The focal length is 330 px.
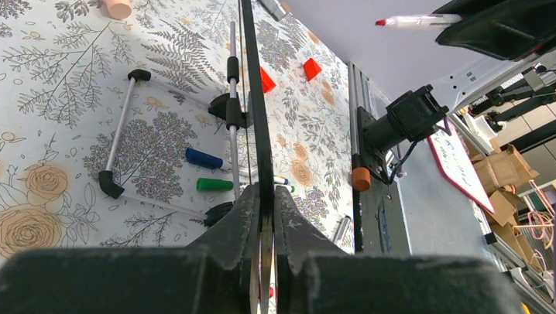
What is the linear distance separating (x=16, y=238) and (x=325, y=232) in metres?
0.328

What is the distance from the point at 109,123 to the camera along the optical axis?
30.5cm

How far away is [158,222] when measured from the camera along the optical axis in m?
0.287

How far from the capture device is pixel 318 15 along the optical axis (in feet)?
2.729

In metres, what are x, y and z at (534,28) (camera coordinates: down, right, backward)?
(-0.094, 0.187, -0.242)

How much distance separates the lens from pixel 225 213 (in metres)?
0.328

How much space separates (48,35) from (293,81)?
1.296 ft

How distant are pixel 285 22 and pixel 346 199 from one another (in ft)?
1.439

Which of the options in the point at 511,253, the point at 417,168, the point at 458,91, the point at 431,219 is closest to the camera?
the point at 458,91

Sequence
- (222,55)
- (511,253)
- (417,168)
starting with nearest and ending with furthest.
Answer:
(222,55) → (417,168) → (511,253)

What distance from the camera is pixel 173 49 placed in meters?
0.426

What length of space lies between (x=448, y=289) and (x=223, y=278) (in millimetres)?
26

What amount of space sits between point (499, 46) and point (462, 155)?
1057 mm

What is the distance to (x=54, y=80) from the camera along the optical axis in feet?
0.950

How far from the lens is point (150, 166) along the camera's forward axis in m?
0.311

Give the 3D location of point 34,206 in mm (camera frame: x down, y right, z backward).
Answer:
(35, -172, -229)

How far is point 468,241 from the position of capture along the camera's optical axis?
0.786 metres

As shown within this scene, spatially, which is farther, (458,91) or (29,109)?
(458,91)

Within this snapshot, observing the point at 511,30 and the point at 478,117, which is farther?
the point at 478,117

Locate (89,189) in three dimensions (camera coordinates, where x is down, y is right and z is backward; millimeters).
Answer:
(26, -151, -262)

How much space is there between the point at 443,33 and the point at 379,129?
43.2cm

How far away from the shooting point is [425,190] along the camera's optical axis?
0.769 m

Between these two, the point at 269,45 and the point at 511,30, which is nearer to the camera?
the point at 511,30
